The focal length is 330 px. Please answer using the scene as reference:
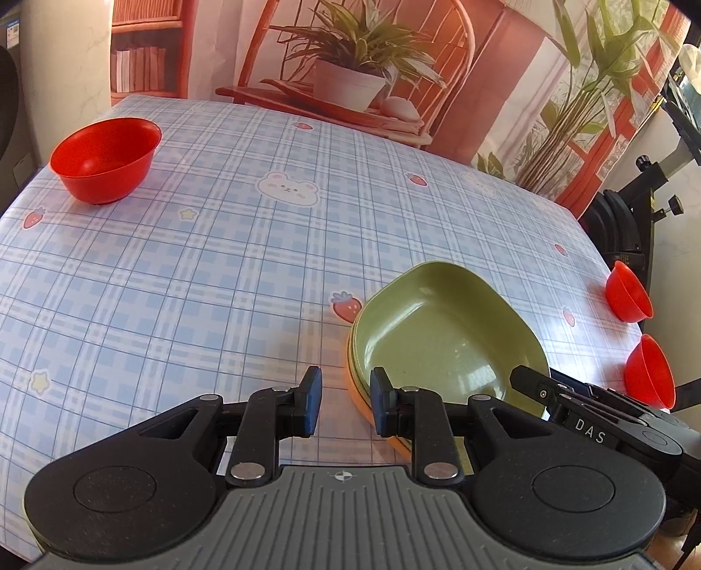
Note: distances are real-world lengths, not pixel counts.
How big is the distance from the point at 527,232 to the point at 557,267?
7.3 centimetres

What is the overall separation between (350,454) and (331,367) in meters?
0.06

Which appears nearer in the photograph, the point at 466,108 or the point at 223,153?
the point at 223,153

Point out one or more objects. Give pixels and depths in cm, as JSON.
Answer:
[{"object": "worktop", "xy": [219, 272], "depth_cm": 24.4}]

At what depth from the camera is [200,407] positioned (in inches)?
3.35

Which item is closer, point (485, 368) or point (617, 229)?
point (485, 368)

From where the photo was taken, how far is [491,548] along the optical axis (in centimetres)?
3.7

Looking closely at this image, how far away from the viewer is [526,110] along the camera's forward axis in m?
0.56

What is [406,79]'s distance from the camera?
21.11 inches

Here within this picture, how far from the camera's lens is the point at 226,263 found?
25.2 cm

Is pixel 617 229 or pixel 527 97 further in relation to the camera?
pixel 617 229

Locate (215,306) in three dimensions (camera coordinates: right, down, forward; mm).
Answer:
(-92, 8, 226)

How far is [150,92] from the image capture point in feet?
1.68

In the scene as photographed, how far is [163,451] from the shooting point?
0.197 feet

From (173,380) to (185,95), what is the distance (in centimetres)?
62.4

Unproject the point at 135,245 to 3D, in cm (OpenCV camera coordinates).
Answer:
(-17.4, -4.2, 23.3)

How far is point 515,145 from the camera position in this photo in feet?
2.10

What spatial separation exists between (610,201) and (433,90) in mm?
660
